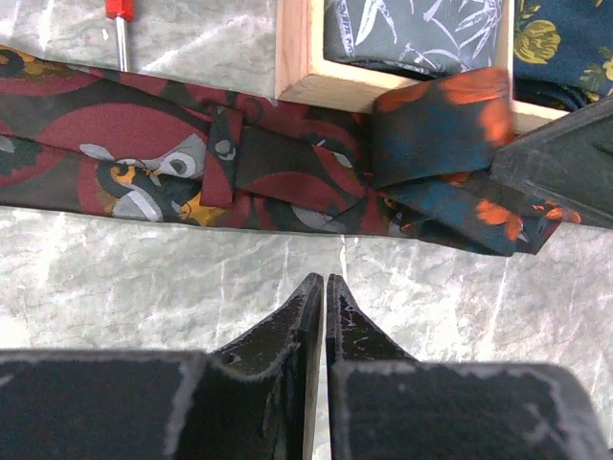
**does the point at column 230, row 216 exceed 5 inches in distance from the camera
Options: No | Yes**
Yes

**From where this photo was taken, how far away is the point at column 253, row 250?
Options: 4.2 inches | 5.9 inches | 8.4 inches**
8.4 inches

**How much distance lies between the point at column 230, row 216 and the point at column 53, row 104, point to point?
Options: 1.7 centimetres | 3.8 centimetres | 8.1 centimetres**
8.1 centimetres

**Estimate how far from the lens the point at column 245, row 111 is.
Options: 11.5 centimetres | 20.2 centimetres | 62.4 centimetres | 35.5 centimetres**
20.2 centimetres

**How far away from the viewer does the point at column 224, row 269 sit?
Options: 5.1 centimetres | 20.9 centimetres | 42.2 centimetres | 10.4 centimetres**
20.9 centimetres

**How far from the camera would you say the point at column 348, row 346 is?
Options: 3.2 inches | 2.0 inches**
3.2 inches

